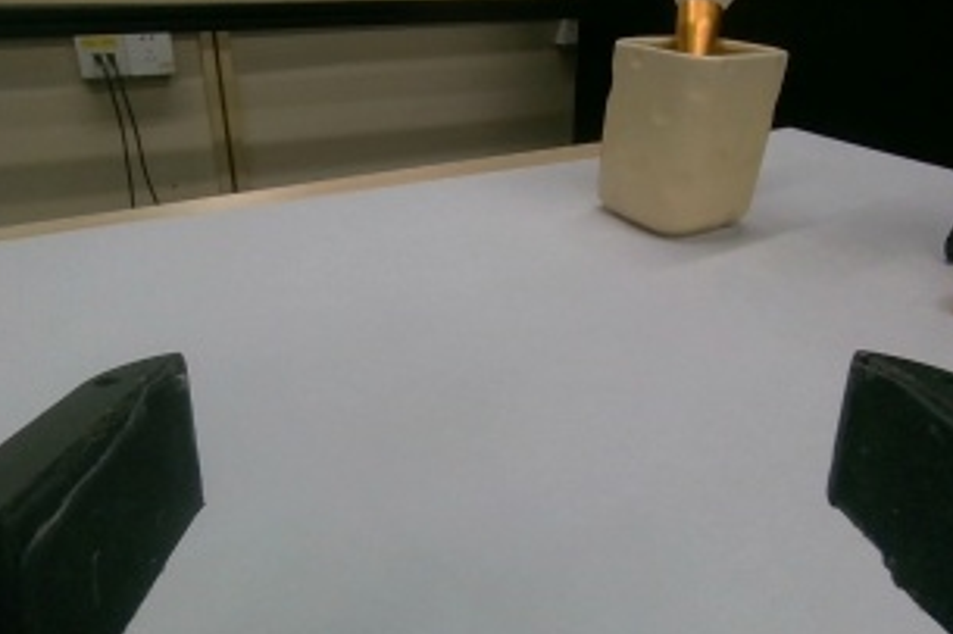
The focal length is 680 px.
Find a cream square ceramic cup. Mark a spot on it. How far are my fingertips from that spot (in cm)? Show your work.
Where the fingertips would meet: pixel (502, 380), depth ≈ 11.4 cm
Cream square ceramic cup: pixel (688, 110), depth ≈ 38.4 cm
Forward = object depth - fingertip depth = 38.4 - 11.4 = 27.0 cm
Right of the fingertips ≈ 12.9 cm
Down from the fingertips ≈ -13.5 cm
Total distance = √(forward² + right² + down²) = √(27.0² + 12.9² + (-13.5)²) = 32.8 cm
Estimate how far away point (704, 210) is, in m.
0.421
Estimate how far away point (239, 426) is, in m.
0.258
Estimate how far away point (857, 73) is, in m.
0.945
